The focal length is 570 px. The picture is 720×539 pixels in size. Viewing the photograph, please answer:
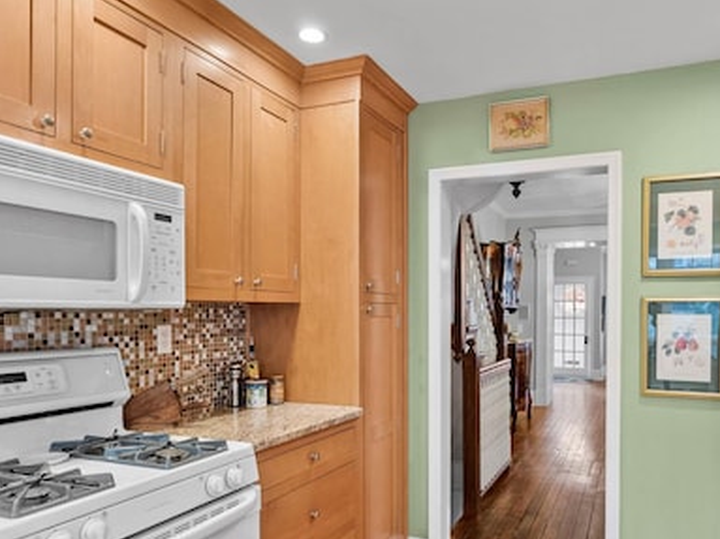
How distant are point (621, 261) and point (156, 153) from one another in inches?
81.2

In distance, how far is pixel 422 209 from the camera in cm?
317

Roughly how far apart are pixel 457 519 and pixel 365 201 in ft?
7.21

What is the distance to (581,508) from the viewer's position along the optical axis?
11.9ft

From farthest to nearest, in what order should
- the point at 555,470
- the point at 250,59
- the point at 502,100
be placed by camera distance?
the point at 555,470
the point at 502,100
the point at 250,59

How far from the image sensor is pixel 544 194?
20.0 ft

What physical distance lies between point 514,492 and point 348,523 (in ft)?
6.51

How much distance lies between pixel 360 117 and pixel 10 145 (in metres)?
1.51

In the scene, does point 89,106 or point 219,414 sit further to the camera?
point 219,414

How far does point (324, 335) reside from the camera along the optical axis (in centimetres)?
271

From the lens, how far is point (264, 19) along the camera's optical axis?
2406 mm

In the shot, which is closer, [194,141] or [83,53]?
[83,53]

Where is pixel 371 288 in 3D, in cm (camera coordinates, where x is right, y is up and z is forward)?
(7, -10, 281)

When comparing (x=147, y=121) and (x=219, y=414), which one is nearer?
(x=147, y=121)

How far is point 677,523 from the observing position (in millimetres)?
2450

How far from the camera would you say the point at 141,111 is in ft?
6.67

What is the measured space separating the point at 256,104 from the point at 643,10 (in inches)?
62.7

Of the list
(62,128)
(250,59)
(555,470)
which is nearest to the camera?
(62,128)

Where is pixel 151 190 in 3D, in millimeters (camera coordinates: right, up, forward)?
(-660, 246, 1950)

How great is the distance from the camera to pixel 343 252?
8.83 ft

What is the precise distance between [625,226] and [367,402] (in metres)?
1.51

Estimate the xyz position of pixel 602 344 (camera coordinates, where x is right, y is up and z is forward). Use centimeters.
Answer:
(456, -142, 1023)

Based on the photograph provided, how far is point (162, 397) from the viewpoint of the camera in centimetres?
224
